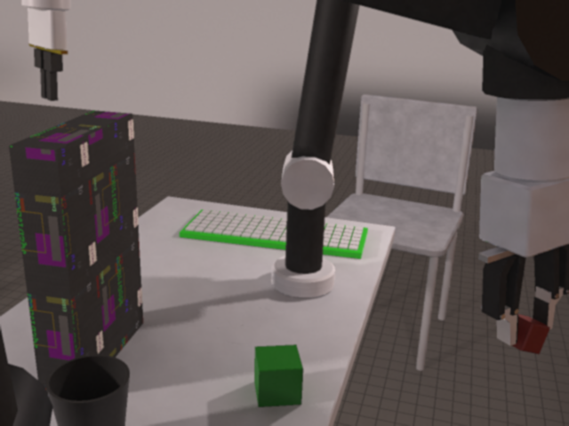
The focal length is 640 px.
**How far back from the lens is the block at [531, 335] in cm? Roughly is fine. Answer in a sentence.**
It's 54 centimetres away.

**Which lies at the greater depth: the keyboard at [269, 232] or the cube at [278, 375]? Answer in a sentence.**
My answer is the keyboard.

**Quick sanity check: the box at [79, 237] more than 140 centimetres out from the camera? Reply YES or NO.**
NO

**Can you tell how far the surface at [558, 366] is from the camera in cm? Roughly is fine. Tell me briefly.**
Estimated at 227 centimetres.

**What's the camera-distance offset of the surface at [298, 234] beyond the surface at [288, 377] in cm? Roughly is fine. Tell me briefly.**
Roughly 26 centimetres farther from the camera.

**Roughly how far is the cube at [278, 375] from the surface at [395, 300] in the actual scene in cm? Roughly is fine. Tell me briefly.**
Around 198 centimetres, point to point.

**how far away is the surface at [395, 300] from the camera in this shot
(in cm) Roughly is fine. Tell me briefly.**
269 centimetres, roughly.

